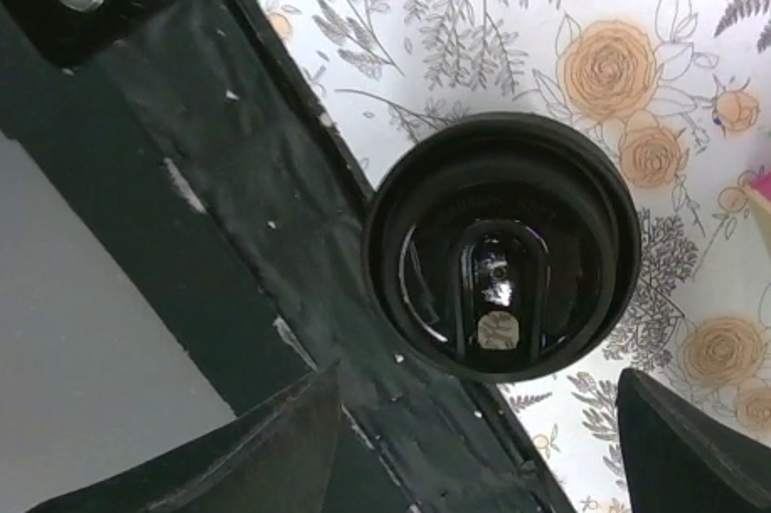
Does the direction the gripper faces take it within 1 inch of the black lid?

yes

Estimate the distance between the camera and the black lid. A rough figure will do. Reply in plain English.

The depth of the black lid is 8 inches.

